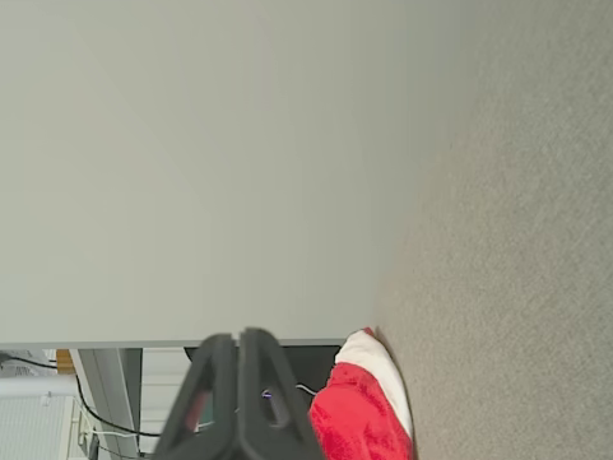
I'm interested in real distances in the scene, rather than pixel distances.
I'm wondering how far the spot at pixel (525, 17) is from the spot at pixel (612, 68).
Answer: 9.6 cm.
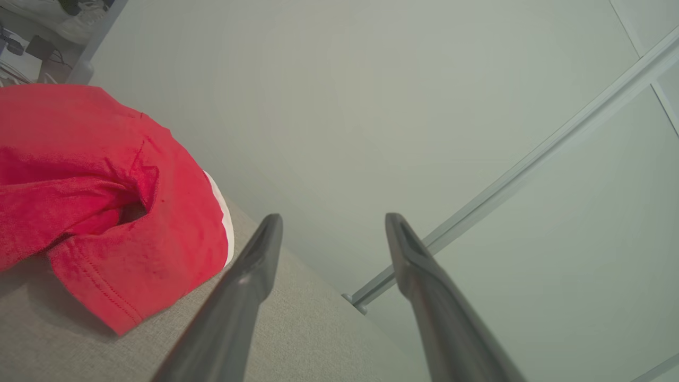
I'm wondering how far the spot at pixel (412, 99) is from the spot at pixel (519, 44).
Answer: 27.3 cm.
